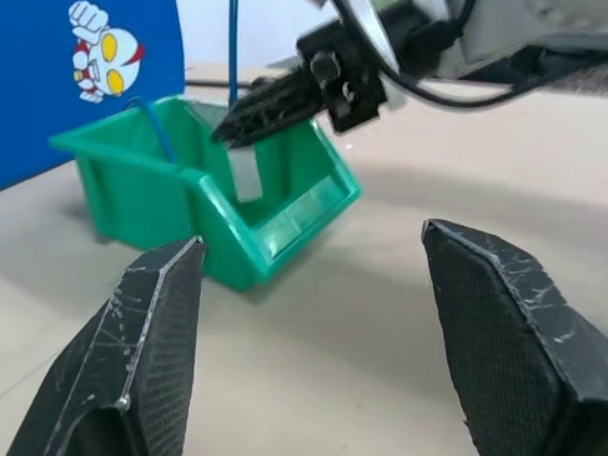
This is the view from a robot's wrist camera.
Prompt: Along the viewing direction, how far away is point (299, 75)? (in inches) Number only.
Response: 10.3

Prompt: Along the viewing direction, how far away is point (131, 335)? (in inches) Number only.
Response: 2.5

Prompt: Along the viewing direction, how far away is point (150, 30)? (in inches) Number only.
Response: 19.3

